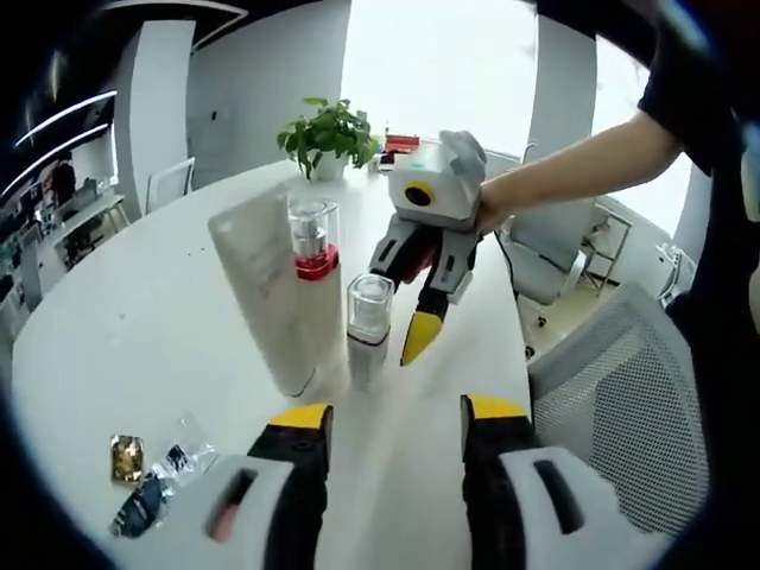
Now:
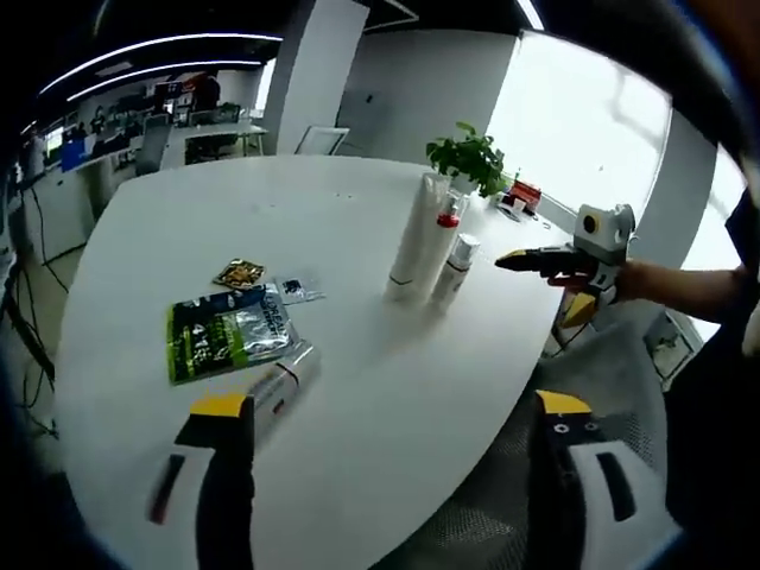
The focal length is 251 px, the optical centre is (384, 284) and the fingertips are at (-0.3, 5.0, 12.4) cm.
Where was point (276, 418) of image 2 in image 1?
out of view
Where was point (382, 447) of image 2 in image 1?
out of view
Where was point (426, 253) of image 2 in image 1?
[308, 328]
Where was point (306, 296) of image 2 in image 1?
[198, 466]
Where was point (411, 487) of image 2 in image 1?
out of view
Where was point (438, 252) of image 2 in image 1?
[327, 321]
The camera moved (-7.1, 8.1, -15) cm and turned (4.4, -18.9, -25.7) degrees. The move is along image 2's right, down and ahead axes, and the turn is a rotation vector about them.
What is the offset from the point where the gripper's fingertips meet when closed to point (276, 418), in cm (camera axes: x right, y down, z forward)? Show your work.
In image 1: out of view, so can't triangulate
Depth by eye ≈ 19.1 cm
Right of the camera ≈ -10.0 cm
Down from the camera ≈ 12.4 cm
Offset = (right, down, depth) - fingertips = (-10.0, 12.4, 19.1) - (-0.3, 5.0, 12.4) = (-9.7, 7.4, 6.7) cm
Is that point where the fingertips would close? no
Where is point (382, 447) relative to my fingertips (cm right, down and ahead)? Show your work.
In image 1: out of view, so can't triangulate
Depth by eye ≈ 19.7 cm
Right of the camera ≈ -0.2 cm
Down from the camera ≈ 15.1 cm
Offset = (right, down, depth) - fingertips = (-0.2, 15.1, 19.7) - (-0.3, 5.0, 12.4) = (0.1, 10.1, 7.3) cm
Is that point where the fingertips would close? no
